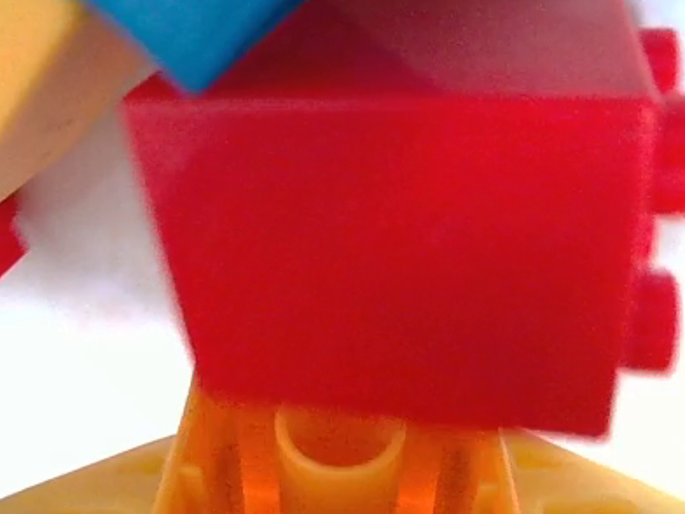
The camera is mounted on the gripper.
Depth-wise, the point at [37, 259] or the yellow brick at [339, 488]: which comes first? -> the yellow brick at [339, 488]
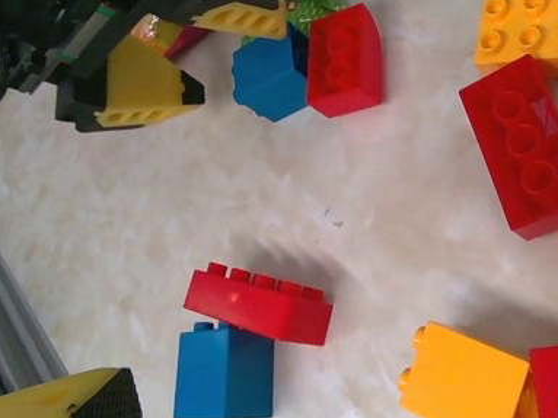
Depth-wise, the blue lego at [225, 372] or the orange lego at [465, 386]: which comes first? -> the orange lego
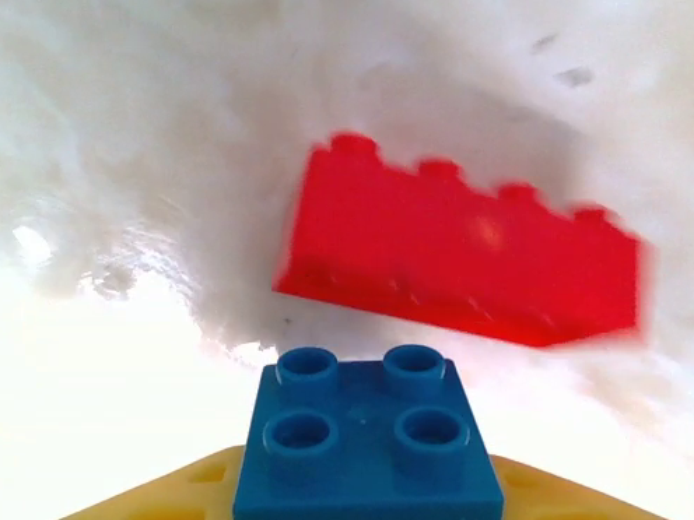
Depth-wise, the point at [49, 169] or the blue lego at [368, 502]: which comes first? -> the blue lego at [368, 502]
